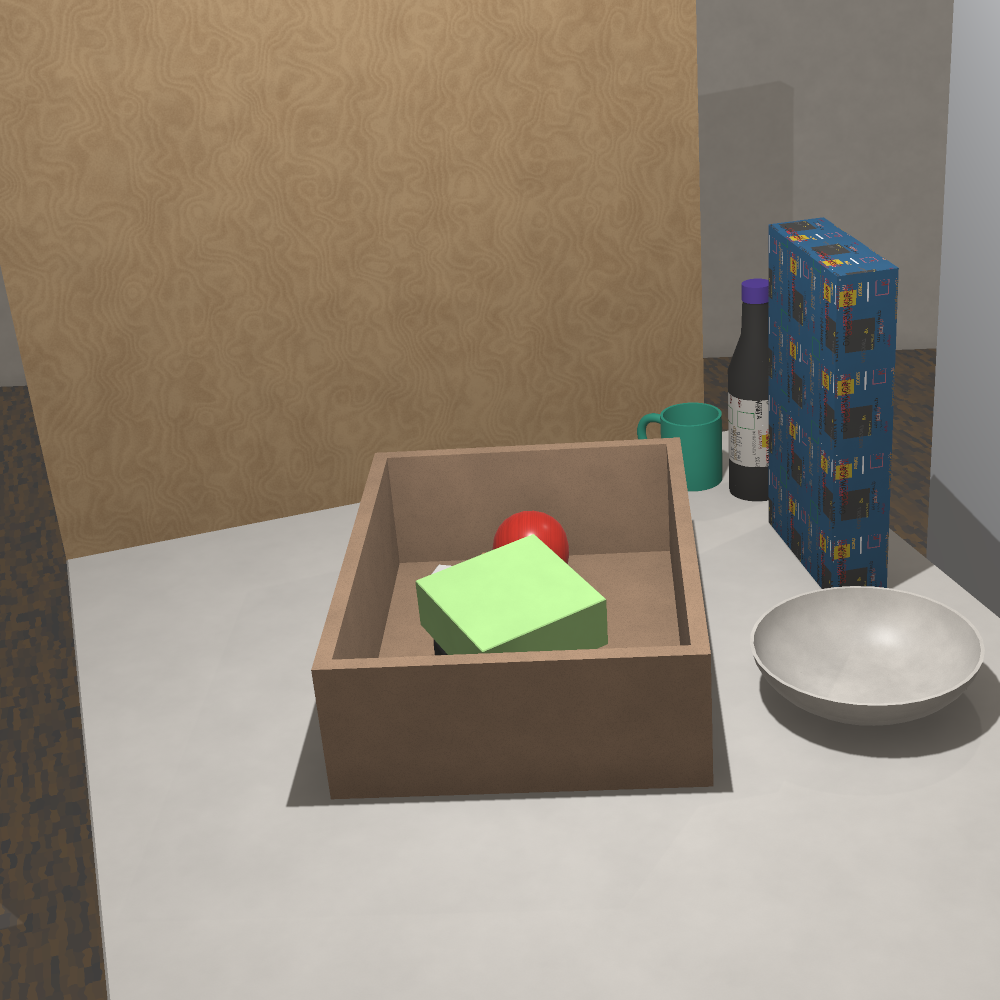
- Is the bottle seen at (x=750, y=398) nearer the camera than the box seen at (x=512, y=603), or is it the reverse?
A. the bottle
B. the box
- B
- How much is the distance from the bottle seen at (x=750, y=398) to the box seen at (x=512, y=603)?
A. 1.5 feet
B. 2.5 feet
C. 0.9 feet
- A
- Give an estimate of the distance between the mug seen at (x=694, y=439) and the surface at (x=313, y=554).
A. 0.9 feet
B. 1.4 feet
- B
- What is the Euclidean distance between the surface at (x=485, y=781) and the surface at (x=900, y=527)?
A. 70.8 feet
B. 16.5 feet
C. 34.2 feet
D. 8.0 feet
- D
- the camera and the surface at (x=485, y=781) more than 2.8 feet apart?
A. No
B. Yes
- B
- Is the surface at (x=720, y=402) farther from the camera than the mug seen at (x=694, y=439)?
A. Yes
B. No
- A
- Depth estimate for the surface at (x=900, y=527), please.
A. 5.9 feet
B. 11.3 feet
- B
